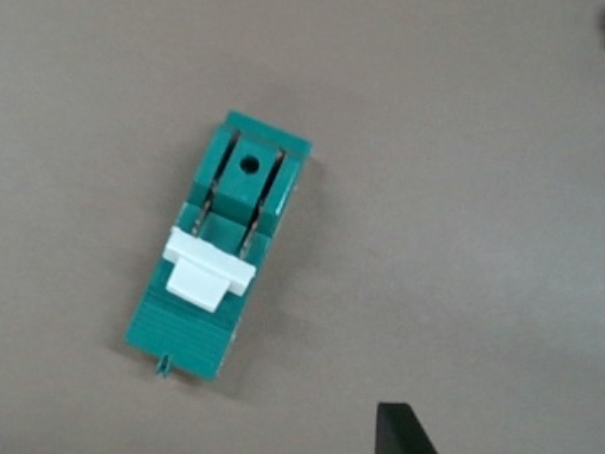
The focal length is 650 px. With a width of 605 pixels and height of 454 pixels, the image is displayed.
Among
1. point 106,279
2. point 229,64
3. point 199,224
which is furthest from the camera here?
point 229,64

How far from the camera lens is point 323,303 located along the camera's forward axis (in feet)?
1.063

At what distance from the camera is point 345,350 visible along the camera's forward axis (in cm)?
32.1

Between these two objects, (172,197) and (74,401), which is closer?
(74,401)

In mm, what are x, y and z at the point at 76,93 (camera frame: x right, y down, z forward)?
(-119, -70, 329)

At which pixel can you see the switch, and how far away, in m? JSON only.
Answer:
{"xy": [222, 246], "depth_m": 0.288}

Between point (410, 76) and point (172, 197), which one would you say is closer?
point (172, 197)

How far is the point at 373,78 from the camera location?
351mm

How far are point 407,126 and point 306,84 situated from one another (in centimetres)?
5.7

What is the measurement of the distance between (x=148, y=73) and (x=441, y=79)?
15.6 centimetres

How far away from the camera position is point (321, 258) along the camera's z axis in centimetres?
32.9

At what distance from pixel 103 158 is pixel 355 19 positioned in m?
0.156

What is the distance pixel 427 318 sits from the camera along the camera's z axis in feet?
1.081

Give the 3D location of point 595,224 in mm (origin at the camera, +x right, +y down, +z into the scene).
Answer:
(148, -2, 350)

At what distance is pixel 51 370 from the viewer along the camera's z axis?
301 millimetres

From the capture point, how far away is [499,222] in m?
0.344

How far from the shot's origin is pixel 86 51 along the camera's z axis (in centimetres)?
33.4

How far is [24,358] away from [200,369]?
0.297 ft
